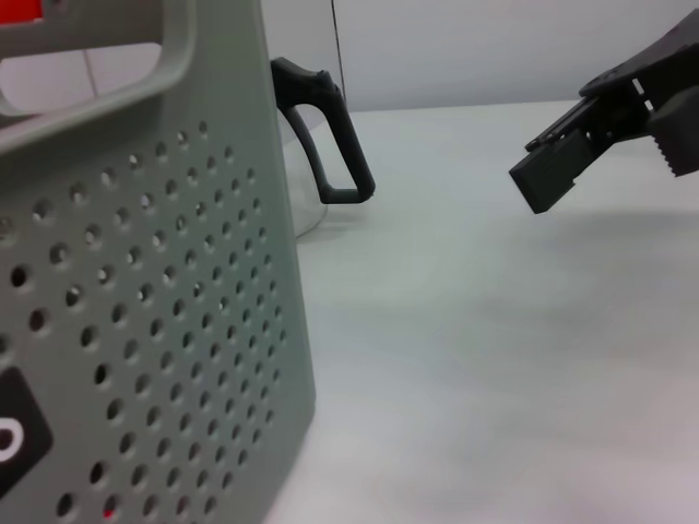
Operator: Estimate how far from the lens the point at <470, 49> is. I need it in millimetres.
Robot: ~750 millimetres
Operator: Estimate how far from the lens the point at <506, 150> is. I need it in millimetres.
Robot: ~578 millimetres
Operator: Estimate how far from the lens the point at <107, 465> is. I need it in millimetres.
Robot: ~157 millimetres
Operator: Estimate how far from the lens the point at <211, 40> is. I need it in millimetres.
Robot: ~185 millimetres
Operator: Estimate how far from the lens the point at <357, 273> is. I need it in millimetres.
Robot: ~407 millimetres
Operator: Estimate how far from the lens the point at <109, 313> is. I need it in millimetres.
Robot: ~156 millimetres
